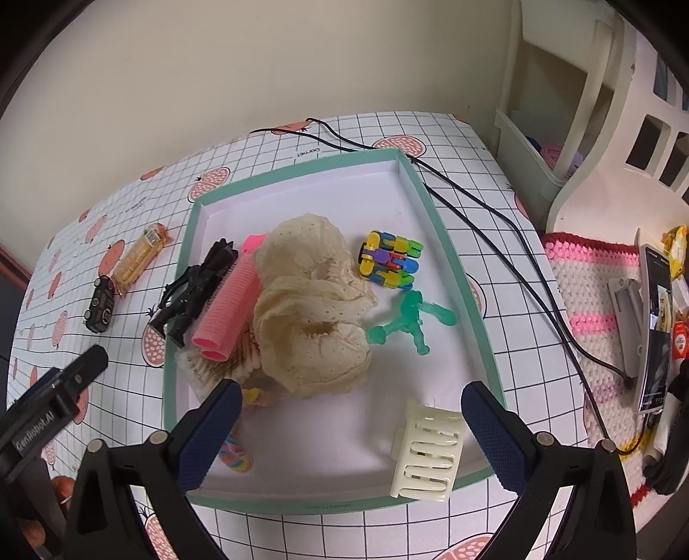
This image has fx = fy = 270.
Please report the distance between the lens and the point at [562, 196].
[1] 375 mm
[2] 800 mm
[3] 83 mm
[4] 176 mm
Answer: 4
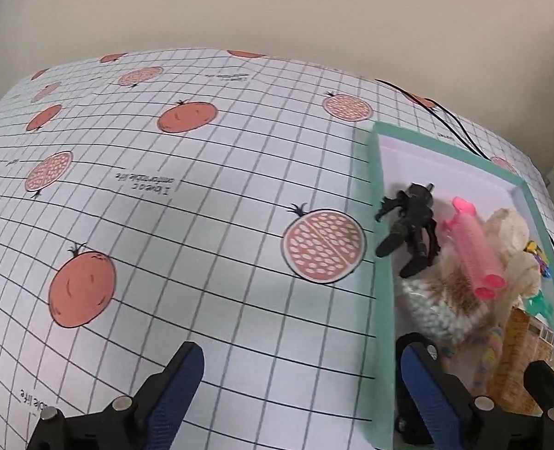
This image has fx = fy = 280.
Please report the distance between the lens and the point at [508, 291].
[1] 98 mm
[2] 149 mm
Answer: 2
